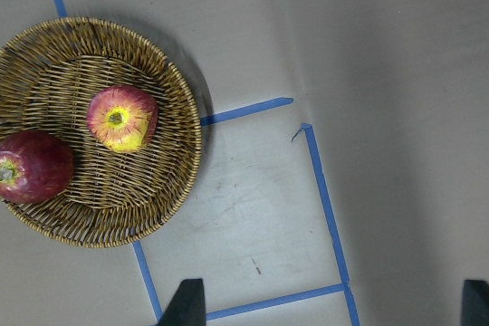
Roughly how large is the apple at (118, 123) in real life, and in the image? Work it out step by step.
Real size ≈ 6.5 cm
Edge pixels: (107, 146), (137, 88)
Apparent size = sqrt((137 - 107)^2 + (146 - 88)^2) = 65 px
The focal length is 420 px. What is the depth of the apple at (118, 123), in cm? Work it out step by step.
Distance = focal length * real size / apparent size = 420 * 6.5 / 65 = 42.0 cm
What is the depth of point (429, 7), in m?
0.46
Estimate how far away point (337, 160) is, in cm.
48.2
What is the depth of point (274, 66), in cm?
46.8
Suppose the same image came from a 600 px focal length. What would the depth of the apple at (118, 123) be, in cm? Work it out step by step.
Distance = focal length * real size / apparent size = 600 * 6.5 / 65 = 60.0 cm
